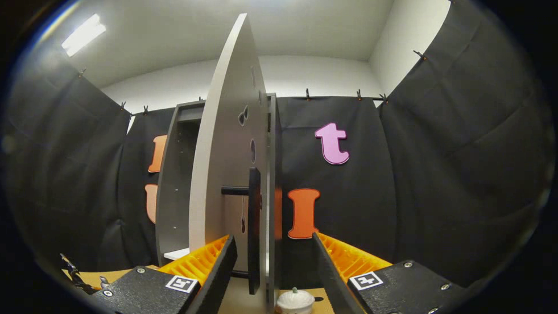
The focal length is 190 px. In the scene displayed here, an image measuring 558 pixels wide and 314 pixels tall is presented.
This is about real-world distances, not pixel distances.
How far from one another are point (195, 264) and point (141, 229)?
4.217ft

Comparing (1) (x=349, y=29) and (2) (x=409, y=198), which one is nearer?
(2) (x=409, y=198)

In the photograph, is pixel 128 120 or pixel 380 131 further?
pixel 128 120

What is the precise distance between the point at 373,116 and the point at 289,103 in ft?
1.84

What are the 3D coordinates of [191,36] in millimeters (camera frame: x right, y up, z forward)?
(-1224, 1939, 1818)

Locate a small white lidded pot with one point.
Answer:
[295, 303]

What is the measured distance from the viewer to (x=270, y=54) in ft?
7.86

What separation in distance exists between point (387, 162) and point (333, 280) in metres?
1.02

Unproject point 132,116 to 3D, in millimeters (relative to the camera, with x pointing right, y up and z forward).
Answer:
(-1459, 446, 1353)

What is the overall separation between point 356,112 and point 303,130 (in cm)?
39.4

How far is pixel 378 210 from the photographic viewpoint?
0.82m

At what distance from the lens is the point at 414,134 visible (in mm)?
783

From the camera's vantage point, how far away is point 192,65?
232.9cm

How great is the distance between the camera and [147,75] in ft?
7.55

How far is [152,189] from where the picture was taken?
1.00 m

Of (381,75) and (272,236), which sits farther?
(381,75)

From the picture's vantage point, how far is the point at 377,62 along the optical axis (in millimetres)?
2103

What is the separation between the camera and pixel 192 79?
2.20 metres
